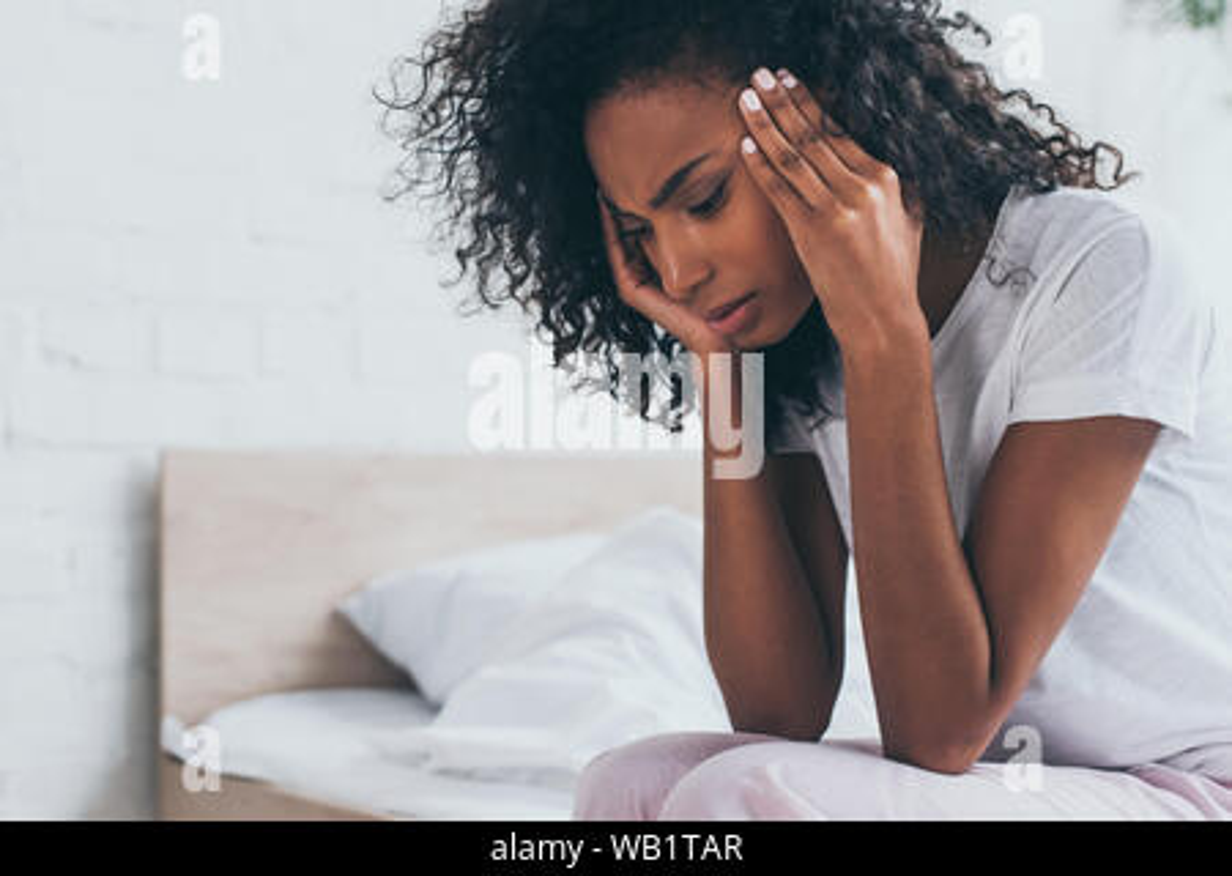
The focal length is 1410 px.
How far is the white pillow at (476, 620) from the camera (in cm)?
156.7
